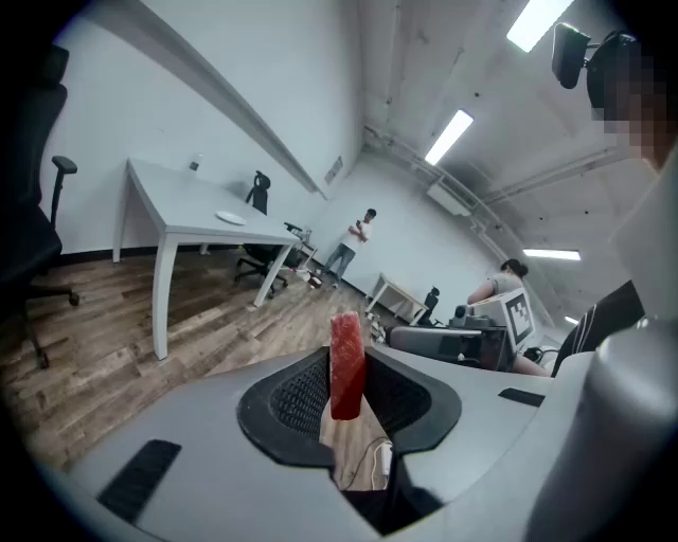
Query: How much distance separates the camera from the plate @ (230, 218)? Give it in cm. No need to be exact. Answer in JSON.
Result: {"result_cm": 65}
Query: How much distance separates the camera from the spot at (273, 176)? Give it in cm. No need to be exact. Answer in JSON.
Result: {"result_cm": 178}
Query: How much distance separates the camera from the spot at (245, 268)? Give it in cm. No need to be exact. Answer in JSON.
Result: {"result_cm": 176}
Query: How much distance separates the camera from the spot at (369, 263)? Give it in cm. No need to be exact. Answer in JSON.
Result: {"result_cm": 361}
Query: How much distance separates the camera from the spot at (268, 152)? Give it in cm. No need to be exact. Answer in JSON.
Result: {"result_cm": 146}
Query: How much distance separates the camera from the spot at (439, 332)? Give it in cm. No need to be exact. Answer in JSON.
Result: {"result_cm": 14}
